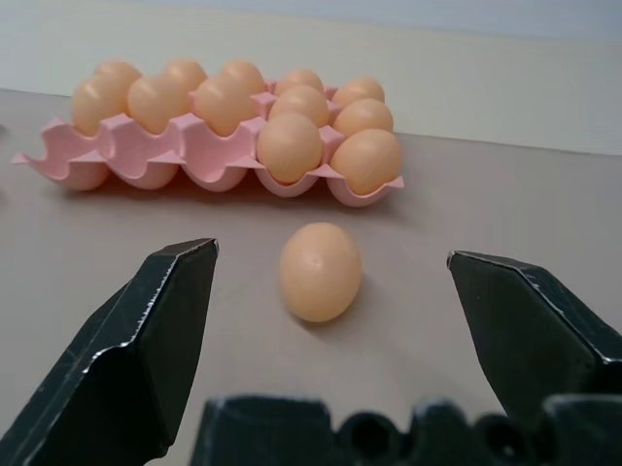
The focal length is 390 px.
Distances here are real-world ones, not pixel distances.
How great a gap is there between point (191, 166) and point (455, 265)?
0.568 ft

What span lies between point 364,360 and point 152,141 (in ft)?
0.632

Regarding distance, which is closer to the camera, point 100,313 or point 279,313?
point 100,313

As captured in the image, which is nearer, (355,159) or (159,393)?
(159,393)

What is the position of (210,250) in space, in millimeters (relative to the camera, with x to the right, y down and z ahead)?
(-23, 4, 94)

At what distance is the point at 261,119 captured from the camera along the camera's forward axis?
0.266 meters

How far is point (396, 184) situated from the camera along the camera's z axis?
0.228 meters

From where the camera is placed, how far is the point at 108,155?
0.779 ft

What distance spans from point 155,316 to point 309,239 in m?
0.117

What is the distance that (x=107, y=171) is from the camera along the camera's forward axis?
239 millimetres

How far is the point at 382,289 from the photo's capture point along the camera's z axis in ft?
0.638

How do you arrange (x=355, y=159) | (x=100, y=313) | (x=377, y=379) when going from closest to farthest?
(x=100, y=313) < (x=377, y=379) < (x=355, y=159)

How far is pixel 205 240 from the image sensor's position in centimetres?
9.4

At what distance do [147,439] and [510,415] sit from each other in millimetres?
69

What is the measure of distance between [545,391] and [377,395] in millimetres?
92

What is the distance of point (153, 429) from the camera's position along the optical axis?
0.206 ft

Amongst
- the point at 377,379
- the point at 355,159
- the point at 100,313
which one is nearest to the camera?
the point at 100,313

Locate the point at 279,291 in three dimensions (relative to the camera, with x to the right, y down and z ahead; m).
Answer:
(-0.013, 0.030, 0.193)

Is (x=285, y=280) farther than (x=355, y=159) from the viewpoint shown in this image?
No

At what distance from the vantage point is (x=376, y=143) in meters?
0.228

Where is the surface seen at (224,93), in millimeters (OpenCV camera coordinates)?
(-56, -97, 267)

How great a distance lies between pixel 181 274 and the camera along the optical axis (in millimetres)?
72

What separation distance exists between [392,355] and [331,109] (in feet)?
0.614
